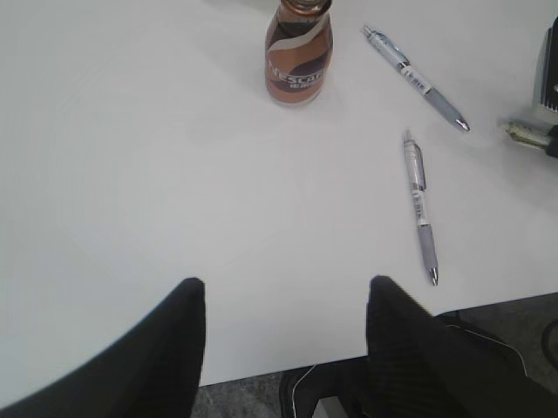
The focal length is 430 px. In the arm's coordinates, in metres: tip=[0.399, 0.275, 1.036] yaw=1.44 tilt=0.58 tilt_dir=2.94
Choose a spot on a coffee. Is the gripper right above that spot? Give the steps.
Coffee: pixel (299, 52)
Spot straight below the gripper: (269, 293)
Gap right in the picture ≈ 0.020 m
Gap up in the picture ≈ 0.184 m
Picture right, in the arm's axes = (cos(yaw), sin(yaw)) = (cos(1.44), sin(1.44)) = (0.130, 0.991)
Picture up, in the arm's axes = (-sin(yaw), cos(yaw)) = (-0.991, 0.130)
Move = gap right × picture right + gap up × picture up = 0.020 × (0.130, 0.991) + 0.184 × (-0.991, 0.130) = (-0.180, 0.044) m
New position = tip + move = (0.399, 0.275) + (-0.180, 0.044) = (0.219, 0.319) m
Distance to move = √((-0.180)² + 0.044²) = 0.185 m
Lined up (within 0.02 m)? 0.185 ≥ 0.02, so no
